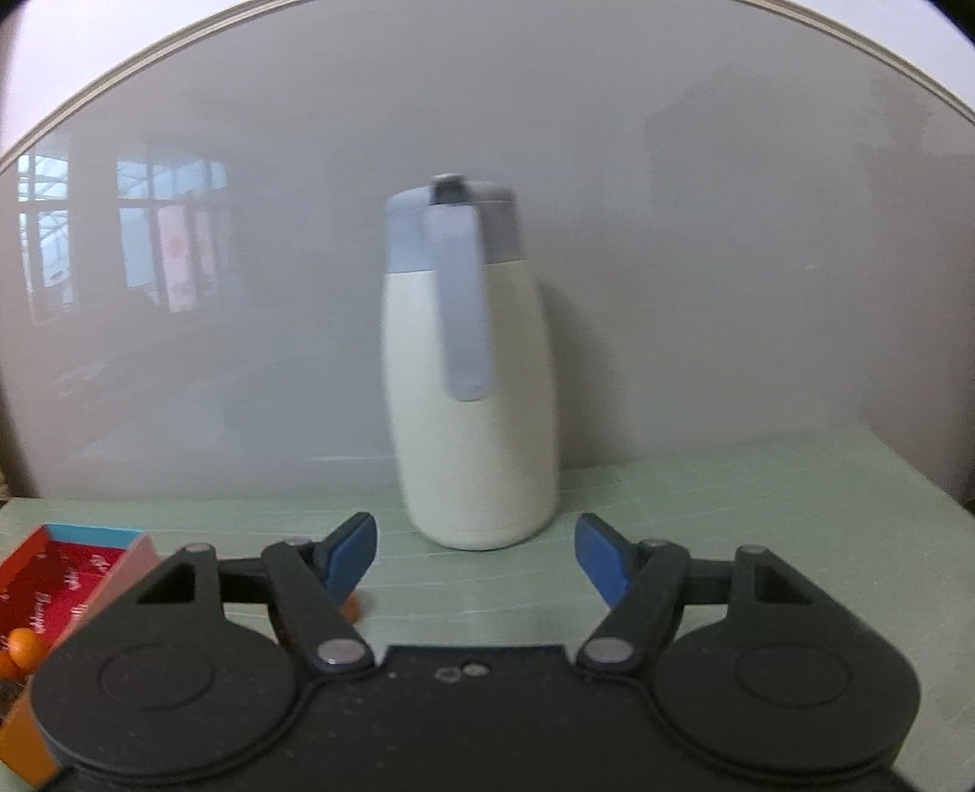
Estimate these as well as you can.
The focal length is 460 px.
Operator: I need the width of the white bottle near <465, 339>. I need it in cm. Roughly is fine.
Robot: 12 centimetres.
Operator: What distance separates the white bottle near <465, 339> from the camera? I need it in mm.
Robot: 241 millimetres.
